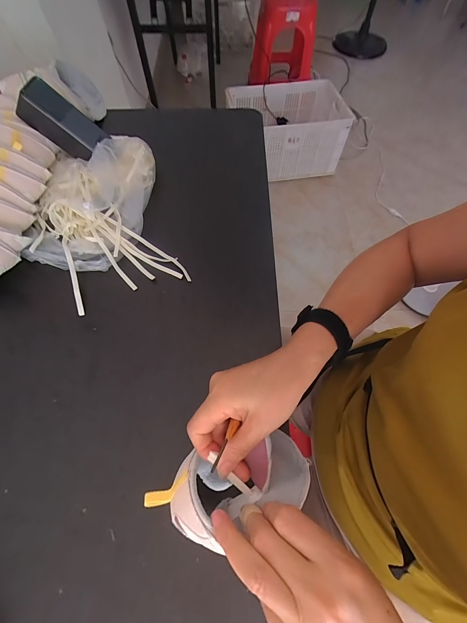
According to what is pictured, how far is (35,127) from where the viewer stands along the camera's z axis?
0.449 meters

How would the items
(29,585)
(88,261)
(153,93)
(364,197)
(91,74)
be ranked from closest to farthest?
(29,585) → (88,261) → (91,74) → (364,197) → (153,93)

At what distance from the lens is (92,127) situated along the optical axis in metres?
0.477

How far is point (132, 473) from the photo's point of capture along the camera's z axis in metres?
0.299

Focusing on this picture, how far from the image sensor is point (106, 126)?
63.6 cm

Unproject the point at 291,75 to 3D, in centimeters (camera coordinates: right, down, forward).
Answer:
(31.2, -126.7, 144.3)

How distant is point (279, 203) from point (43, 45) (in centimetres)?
105.5

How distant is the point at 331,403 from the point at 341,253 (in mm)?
999

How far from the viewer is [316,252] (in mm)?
1307

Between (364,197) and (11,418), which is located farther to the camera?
(364,197)

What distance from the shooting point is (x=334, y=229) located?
1.370m

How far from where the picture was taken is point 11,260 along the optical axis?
39.2 cm

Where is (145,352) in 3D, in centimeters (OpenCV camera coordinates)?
(-11.1, 5.2, 34.0)

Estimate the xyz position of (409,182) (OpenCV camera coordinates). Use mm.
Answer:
(888, -653, 1359)

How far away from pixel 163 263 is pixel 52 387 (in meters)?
0.223

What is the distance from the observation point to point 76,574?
0.259 meters

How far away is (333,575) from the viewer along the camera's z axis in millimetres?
172

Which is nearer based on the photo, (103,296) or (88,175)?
(103,296)

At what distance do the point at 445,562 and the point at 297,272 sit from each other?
1113 mm

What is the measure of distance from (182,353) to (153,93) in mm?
2317

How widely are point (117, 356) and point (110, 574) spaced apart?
21.4 cm

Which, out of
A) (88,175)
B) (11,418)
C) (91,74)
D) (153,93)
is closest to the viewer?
(11,418)

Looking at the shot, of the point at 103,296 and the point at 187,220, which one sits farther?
the point at 187,220
